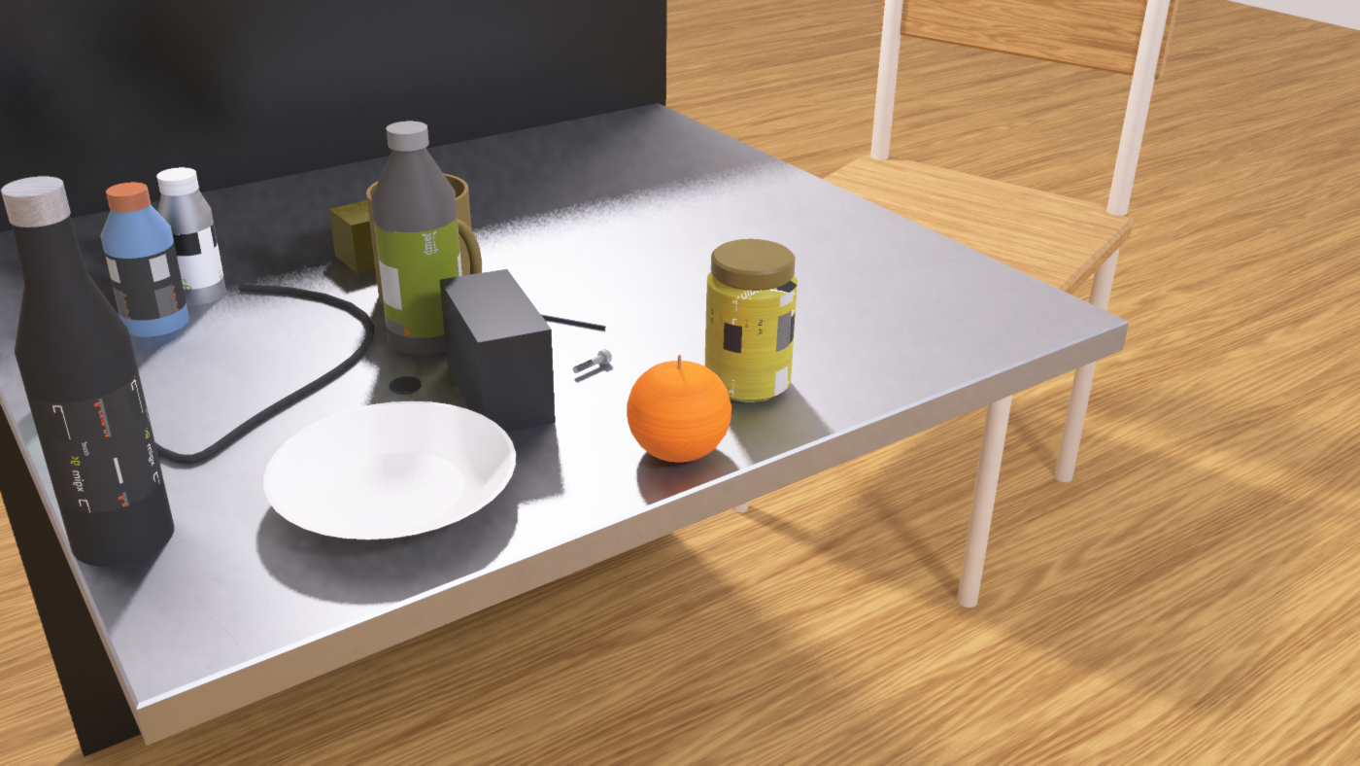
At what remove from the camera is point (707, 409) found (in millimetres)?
824

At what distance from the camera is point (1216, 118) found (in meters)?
3.66

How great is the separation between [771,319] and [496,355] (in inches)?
7.73

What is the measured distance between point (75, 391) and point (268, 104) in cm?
66.1

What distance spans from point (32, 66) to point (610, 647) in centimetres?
96.3

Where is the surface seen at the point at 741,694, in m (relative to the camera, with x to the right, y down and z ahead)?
(0.078, 0.396, 1.586)

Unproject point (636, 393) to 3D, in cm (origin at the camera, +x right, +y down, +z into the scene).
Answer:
(-2.9, 0.7, 83.6)

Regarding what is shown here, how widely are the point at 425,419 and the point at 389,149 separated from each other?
599mm

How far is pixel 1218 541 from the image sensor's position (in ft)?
6.16

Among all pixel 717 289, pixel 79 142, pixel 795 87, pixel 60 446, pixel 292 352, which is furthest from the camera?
pixel 795 87

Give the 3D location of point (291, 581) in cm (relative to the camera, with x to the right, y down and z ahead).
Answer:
(-23.1, 11.8, 74.3)

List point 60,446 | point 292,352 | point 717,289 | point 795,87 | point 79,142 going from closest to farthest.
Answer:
point 60,446 < point 717,289 < point 292,352 < point 79,142 < point 795,87

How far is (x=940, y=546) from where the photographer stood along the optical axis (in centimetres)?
185.8

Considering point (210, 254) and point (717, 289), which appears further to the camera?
point (210, 254)

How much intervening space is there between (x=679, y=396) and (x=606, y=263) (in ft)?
1.14

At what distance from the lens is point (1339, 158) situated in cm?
336.6

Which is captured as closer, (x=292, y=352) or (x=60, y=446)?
(x=60, y=446)

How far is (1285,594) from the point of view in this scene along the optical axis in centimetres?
177.2

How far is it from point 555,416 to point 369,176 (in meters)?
0.55

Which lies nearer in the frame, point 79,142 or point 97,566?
point 97,566

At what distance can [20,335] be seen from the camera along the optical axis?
27.06 inches

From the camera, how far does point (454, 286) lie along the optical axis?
0.92 m

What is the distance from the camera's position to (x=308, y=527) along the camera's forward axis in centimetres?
75.0
